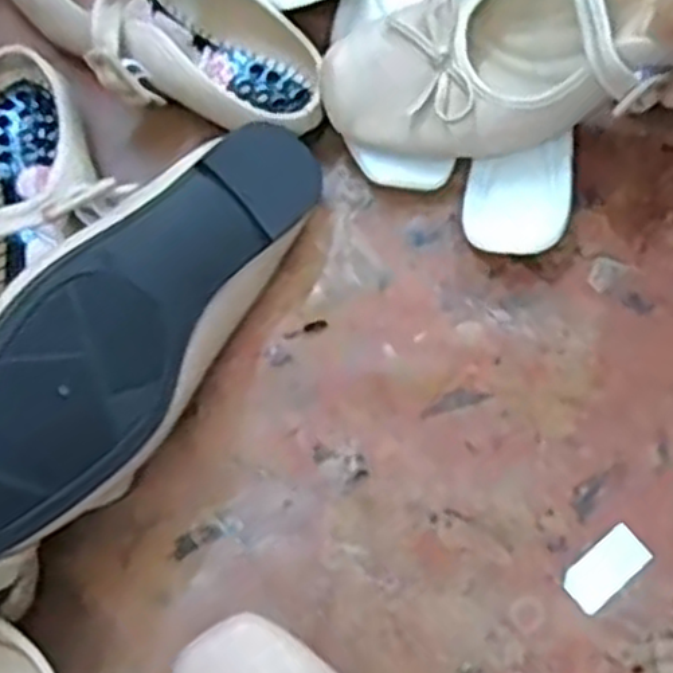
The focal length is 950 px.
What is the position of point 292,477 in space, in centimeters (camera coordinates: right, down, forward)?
(-2.1, 6.7, 45.1)

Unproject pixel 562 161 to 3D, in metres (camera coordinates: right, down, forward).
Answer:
(0.116, -0.090, 0.478)

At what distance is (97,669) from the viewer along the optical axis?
1.402 ft

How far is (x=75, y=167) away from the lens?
1.564ft

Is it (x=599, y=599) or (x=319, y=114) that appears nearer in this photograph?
(x=599, y=599)

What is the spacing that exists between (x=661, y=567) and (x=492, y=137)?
222 millimetres

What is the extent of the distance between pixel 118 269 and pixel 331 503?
0.143 metres

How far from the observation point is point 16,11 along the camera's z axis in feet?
1.827

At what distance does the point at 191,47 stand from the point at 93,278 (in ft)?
0.624

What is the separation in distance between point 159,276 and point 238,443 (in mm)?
92

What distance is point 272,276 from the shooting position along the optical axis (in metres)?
0.487

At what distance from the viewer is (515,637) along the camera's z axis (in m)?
0.415

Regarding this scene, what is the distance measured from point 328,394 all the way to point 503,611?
130 mm

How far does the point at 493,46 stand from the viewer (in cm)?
49.2

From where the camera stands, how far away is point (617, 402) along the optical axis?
44.7cm

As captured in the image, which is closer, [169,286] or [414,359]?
[169,286]

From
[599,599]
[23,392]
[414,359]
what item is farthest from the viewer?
[414,359]

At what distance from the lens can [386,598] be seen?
0.425 m

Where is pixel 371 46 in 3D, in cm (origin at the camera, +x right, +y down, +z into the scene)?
(1.8, -14.8, 48.2)

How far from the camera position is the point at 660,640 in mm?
407

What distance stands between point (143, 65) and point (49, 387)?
201 mm

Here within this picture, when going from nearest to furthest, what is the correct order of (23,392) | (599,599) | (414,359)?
(23,392) < (599,599) < (414,359)

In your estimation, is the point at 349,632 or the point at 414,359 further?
the point at 414,359
